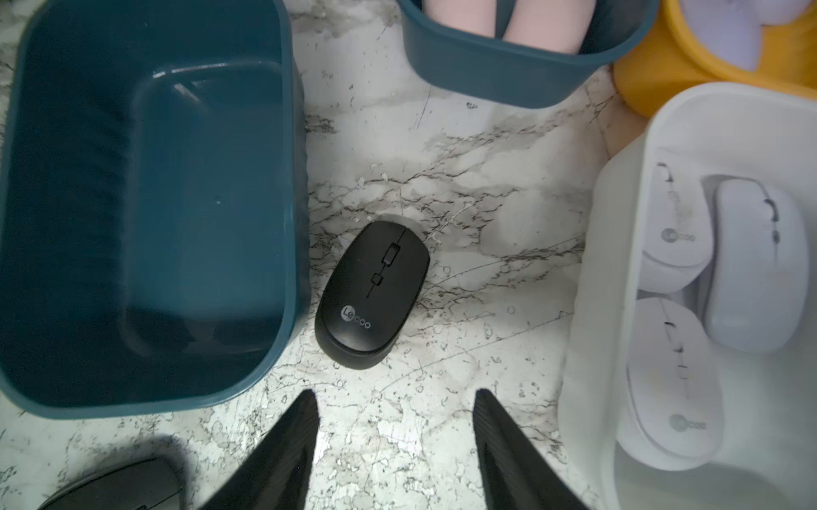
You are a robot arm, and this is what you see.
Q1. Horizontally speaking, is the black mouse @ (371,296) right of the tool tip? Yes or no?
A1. No

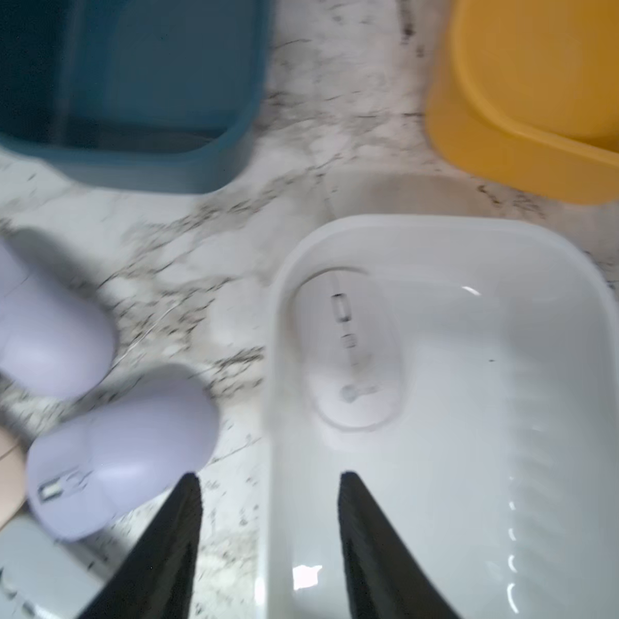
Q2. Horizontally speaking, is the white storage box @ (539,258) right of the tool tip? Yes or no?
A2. Yes

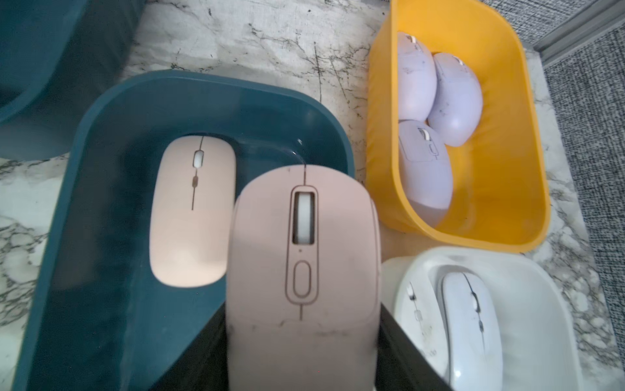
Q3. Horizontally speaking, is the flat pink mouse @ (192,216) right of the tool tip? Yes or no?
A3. No

